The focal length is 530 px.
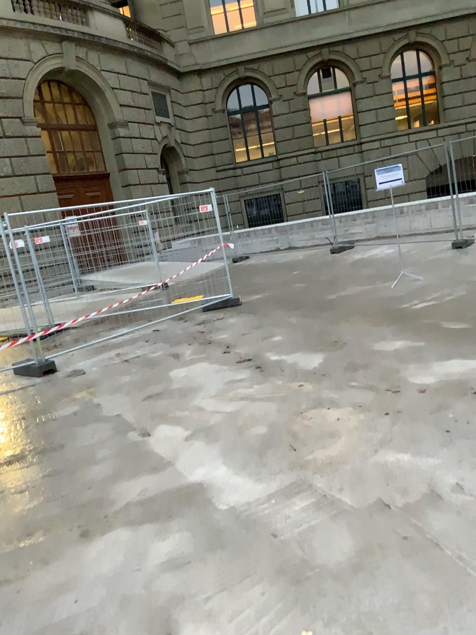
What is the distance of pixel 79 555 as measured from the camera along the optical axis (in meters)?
2.50

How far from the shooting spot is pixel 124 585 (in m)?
2.22

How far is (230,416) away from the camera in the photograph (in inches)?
155

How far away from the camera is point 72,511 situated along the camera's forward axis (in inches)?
116

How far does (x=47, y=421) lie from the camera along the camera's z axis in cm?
453

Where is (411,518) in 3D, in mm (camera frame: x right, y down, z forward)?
(774, 921, 2332)

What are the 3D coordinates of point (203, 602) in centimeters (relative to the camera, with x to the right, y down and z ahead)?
(-13, 113, 204)

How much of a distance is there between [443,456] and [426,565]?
2.88 feet

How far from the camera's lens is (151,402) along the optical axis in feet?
15.0

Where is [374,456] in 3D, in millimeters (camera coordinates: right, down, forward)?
(774, 821, 2961)

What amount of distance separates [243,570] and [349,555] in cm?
44

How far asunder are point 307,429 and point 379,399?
25.0 inches

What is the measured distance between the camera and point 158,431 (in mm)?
3883

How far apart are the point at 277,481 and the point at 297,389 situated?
1.47m

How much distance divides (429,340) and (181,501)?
10.1 ft

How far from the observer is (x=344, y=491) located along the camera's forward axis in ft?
8.72

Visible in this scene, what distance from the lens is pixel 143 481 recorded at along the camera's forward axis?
315cm
